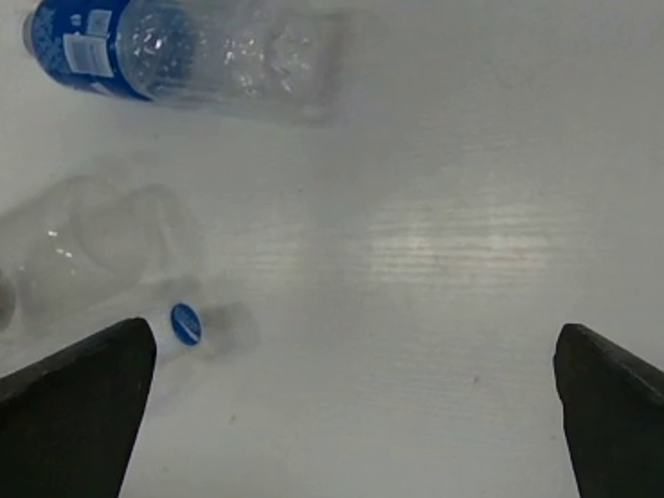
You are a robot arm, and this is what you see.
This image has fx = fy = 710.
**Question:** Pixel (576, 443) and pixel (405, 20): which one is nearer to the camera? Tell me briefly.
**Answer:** Pixel (576, 443), by the look of it.

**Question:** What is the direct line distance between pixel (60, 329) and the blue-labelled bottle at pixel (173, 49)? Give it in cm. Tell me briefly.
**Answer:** ~20.2 centimetres

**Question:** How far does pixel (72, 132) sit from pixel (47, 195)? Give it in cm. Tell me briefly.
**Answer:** About 4.6 centimetres.

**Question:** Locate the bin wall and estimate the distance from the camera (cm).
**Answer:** The camera can't see the bin wall from here.

